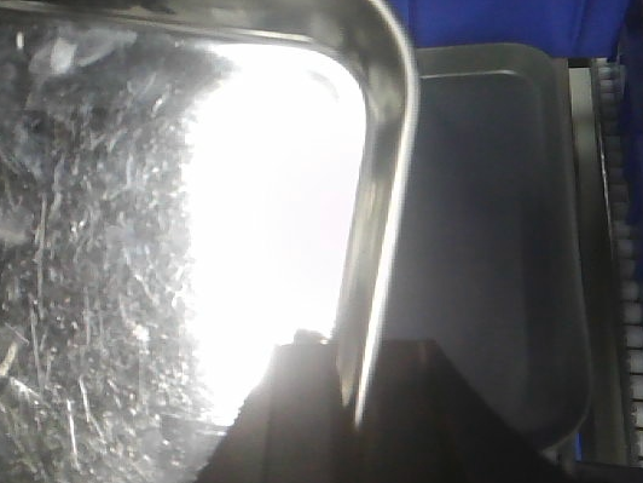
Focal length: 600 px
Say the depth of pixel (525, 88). The camera is 0.380 meters from pixel (525, 88).
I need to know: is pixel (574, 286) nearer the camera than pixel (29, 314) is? no
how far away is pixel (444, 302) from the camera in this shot Roughly 0.297 meters.
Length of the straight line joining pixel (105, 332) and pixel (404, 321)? roughly 0.158 meters
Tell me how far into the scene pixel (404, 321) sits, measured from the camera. The camera is 0.294 meters from pixel (404, 321).
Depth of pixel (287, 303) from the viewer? Approximately 0.166 meters.
